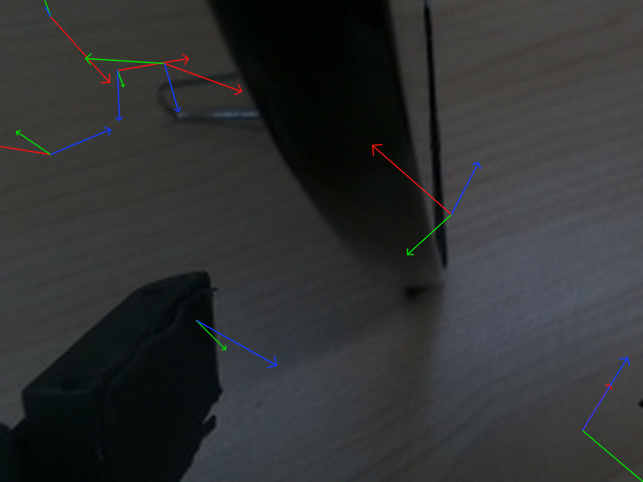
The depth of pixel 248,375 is 0.142 m.
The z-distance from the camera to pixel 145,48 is 0.221 m.
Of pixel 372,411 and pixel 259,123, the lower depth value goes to pixel 372,411.
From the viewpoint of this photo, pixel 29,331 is 0.153 m away.
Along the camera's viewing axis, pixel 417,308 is 0.151 m out.
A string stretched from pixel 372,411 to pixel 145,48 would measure 0.155 m.
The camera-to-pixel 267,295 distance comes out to 0.156 m.
